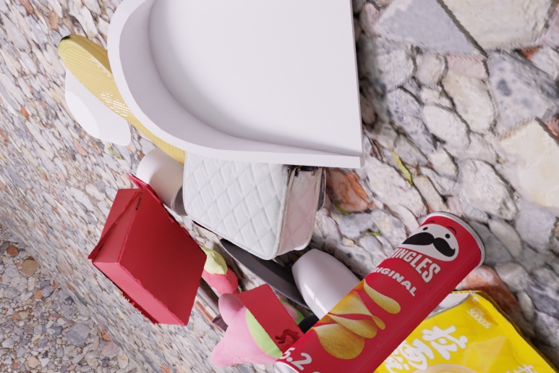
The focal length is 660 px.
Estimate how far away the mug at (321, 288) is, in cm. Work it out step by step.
Edge pixels: (299, 257), (340, 300)
True size ≈ 7.7 cm
Size in the image = sqrt((340 - 299)^2 + (300 - 257)^2) = 59 px
Depth = focal length * true size / size in the image = 660 * 7.7 / 59 = 86.1 cm
